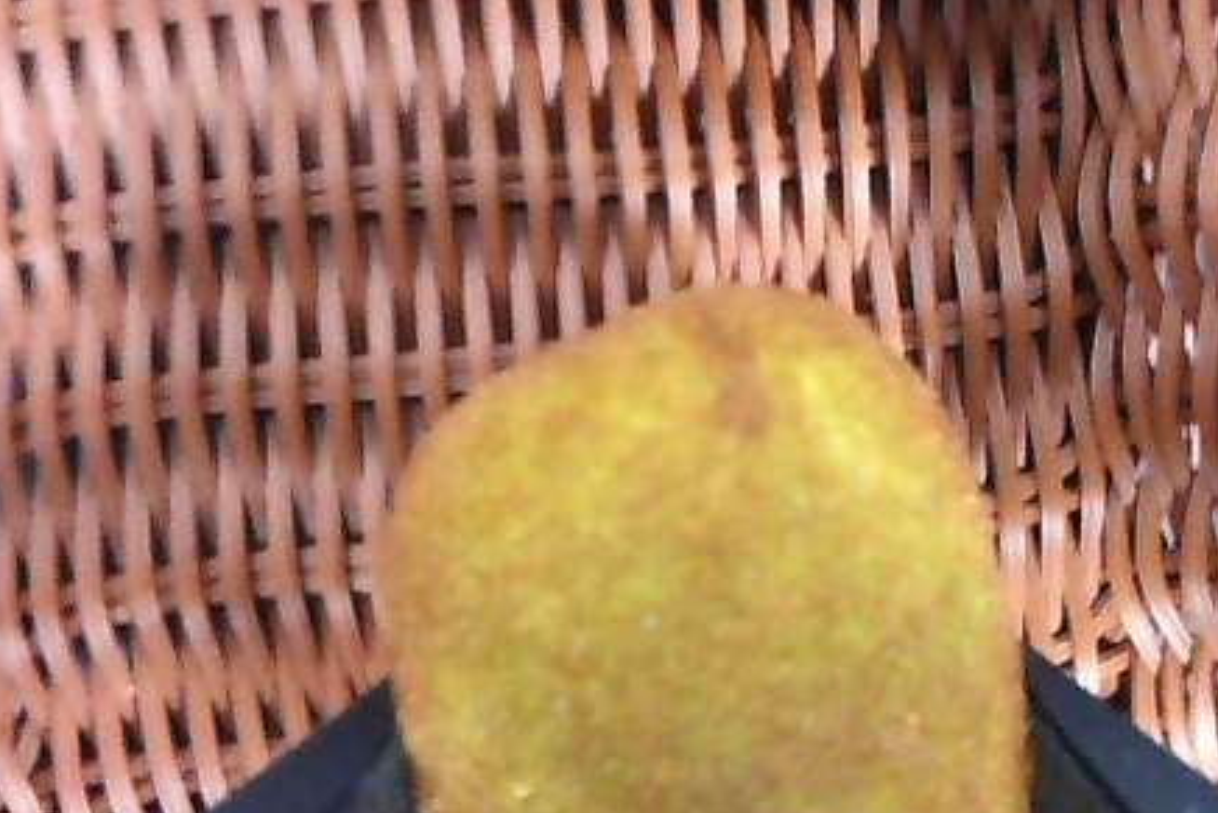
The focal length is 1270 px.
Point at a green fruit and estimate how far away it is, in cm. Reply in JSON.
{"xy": [710, 697], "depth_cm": 10.2}
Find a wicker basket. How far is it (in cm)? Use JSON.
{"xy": [244, 118], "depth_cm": 14.3}
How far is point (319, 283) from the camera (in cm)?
14.7
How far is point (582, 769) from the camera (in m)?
0.102
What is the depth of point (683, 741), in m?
0.102
